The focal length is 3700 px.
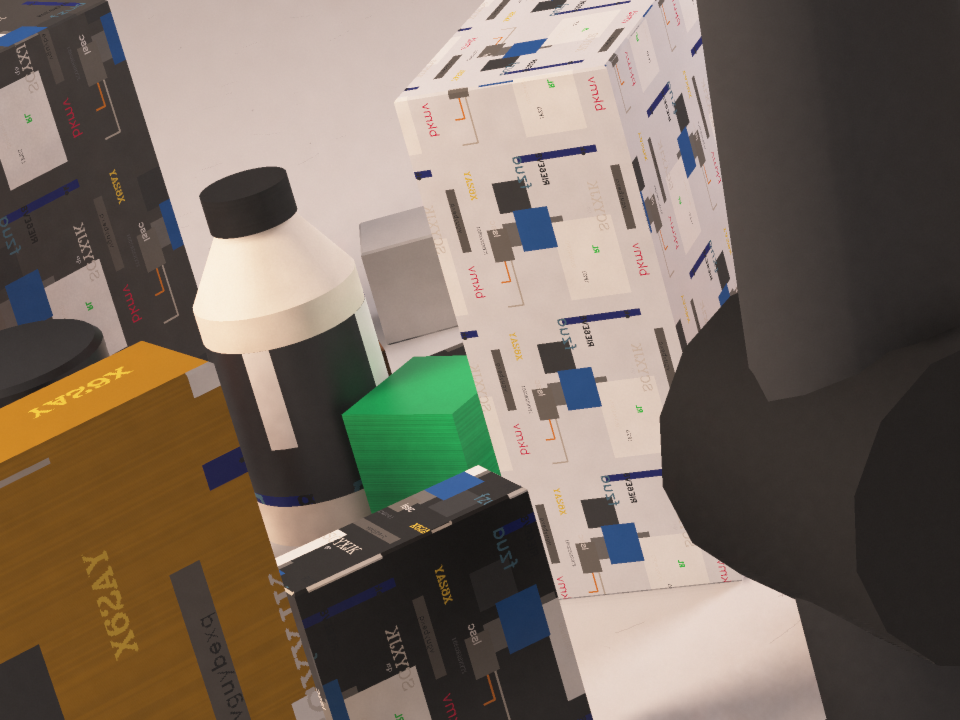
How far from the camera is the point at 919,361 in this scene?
2.740 feet

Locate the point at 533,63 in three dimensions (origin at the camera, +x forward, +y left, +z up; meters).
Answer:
(1.087, -0.016, 0.087)

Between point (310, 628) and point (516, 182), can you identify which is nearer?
point (310, 628)

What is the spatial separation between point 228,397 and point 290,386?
0.085ft

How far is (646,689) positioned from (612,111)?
168 millimetres

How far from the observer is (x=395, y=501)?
1.22 meters

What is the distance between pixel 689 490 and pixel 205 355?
0.49 m

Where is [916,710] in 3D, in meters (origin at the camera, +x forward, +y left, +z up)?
(0.877, -0.103, -0.083)

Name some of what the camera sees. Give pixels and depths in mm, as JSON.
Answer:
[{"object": "block", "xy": [405, 276], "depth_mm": 1390}]

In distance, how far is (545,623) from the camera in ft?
3.32

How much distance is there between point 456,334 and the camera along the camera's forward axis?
4.566 feet

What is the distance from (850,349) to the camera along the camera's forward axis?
846 mm

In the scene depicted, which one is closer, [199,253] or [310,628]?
[310,628]

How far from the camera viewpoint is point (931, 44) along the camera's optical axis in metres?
0.83

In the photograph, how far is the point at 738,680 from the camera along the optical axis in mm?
1062

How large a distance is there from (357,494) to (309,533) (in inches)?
0.84

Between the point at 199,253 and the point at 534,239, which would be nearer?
the point at 534,239

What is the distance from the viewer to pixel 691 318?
1.11 meters
